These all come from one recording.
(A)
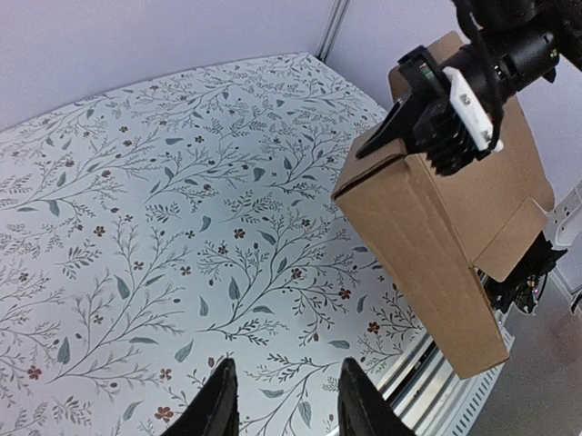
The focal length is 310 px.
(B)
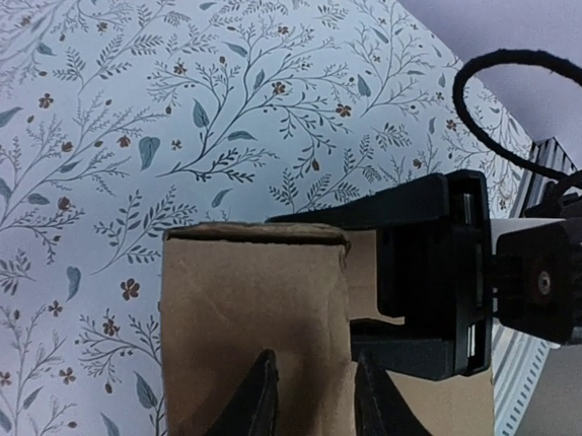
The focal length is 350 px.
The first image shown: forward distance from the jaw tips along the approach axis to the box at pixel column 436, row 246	123 millimetres.
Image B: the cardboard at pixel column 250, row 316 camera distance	102 millimetres.
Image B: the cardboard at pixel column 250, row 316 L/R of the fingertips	Left.
